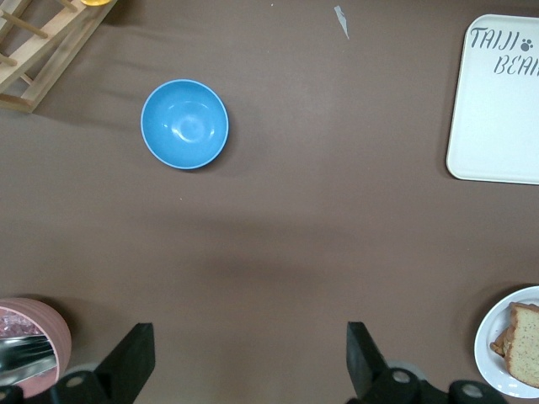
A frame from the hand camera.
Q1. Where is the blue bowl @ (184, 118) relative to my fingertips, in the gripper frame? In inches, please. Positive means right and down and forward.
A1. -5.3, -6.8, 15.1

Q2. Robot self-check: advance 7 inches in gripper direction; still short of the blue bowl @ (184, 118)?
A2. yes

